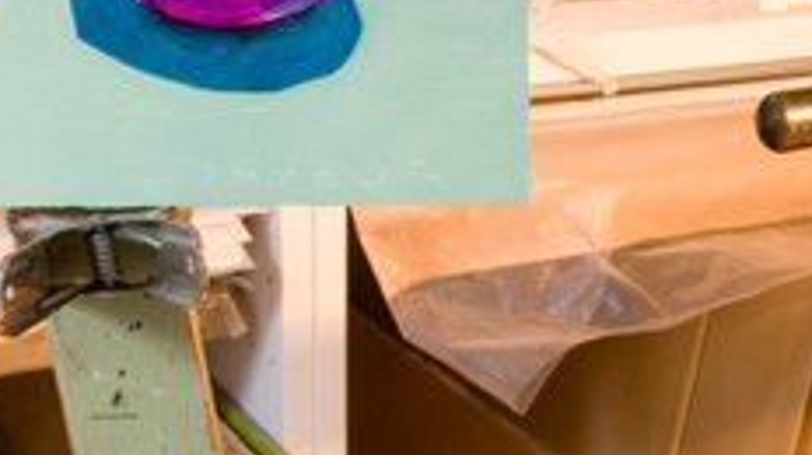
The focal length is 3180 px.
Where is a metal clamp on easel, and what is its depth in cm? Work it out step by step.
Position in the image: (103, 267)
Endpoints: (1, 264), (208, 267)
Apparent size = √((208 − 1)² + (267 − 264)²) = 207 px
Real size ≈ 5.8 cm
Depth = focal length × real size / apparent size = 3180 × 5.8 / 207 = 89.1 cm
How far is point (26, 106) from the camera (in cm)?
87.2
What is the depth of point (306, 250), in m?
1.495
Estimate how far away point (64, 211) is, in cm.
89.1
